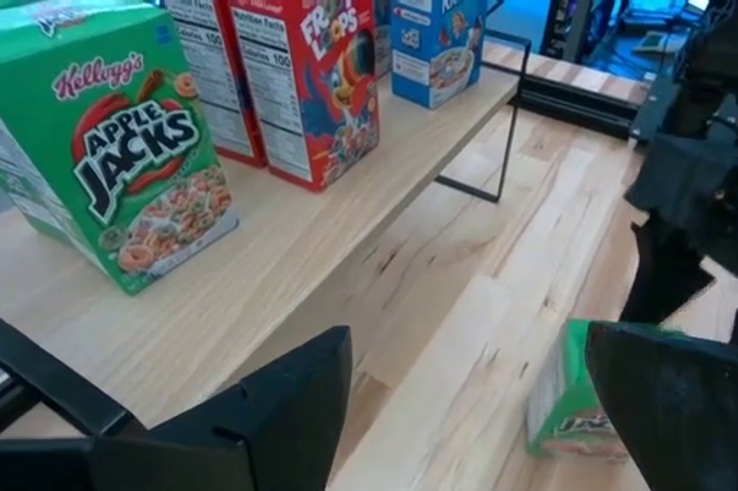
In this wrist-cam shot, is the small green cardboard cereal box seen at (569, 426) on the left or the right side of the fingers? Answer: right
Find how much the small green cardboard cereal box seen at (569, 426) is above or below the end effector axis, per the wrist camera. A rough figure will do. Answer: down 152 mm
